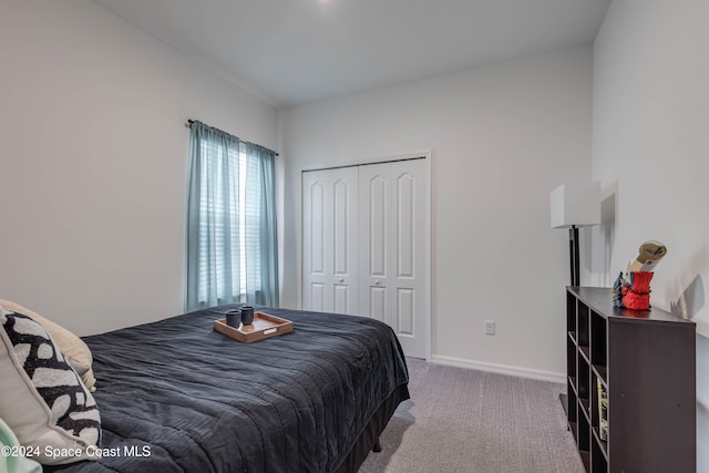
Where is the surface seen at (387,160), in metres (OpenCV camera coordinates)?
(0.34, -0.80, 3.44)

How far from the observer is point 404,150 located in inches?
132

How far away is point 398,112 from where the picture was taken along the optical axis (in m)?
3.41

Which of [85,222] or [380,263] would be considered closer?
[85,222]

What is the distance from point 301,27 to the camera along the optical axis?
2500 mm

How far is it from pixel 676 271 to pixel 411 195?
2.21 metres

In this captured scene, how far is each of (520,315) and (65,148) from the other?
361cm

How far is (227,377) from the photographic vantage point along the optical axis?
4.27ft

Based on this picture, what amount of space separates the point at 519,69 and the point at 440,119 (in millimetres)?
775

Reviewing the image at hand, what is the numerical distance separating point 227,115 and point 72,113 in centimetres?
137

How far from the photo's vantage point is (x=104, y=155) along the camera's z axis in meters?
2.24

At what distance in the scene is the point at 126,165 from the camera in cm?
237

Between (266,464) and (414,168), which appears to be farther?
(414,168)

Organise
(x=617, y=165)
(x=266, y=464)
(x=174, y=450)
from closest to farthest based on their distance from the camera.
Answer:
(x=174, y=450) → (x=266, y=464) → (x=617, y=165)

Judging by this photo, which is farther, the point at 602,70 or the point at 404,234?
the point at 404,234

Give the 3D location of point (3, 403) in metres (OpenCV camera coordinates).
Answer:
(-0.80, 0.38, 0.75)

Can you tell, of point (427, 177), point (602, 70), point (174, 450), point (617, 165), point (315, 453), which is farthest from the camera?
point (427, 177)

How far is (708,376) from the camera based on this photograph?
1.15m

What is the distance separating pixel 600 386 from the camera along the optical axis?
4.80 feet

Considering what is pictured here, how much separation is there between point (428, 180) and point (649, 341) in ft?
7.51

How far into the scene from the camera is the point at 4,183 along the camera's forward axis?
5.85 feet

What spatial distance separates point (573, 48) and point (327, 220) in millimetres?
2765

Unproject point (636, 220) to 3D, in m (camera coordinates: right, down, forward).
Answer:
(1.52, -0.08, 1.77)
